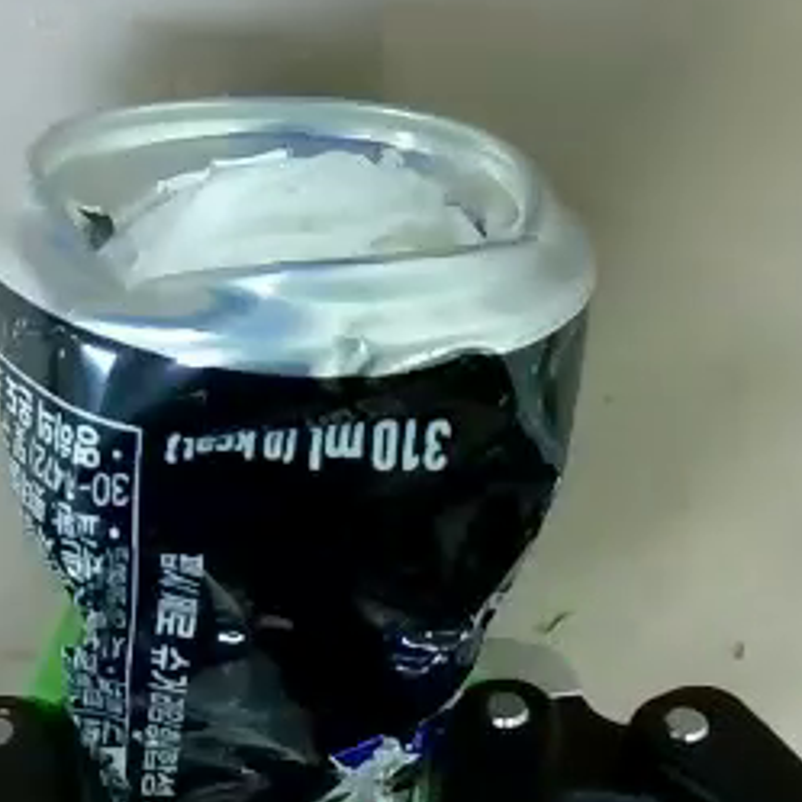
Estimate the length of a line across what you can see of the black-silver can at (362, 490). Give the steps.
Physical span ≈ 4.4 cm
Endpoints: (43, 553), (565, 451)
Span in the image = √((565 - 43)² + (553 - 451)²) = 532 px
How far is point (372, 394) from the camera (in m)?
0.085
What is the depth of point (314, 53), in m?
0.129
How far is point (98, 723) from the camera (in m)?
0.098
